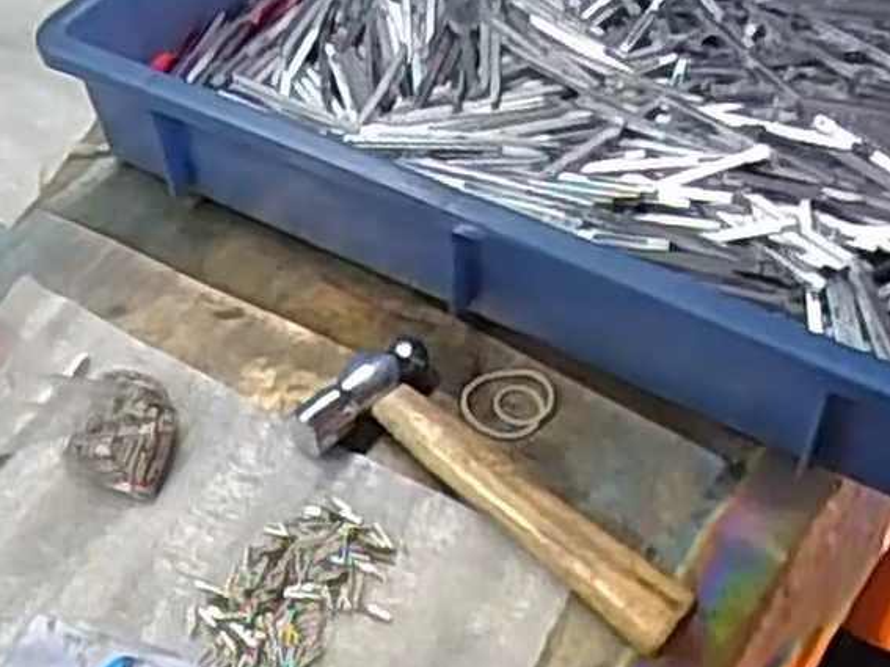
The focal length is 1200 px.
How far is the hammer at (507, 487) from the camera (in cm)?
43.4
